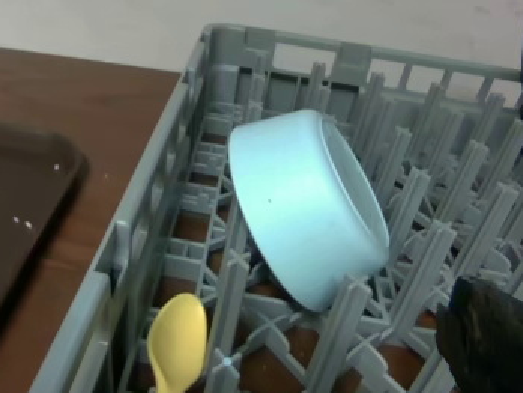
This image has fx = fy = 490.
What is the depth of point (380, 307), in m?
0.300
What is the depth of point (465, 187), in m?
0.352
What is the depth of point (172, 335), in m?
0.250
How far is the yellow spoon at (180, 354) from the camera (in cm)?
25.4
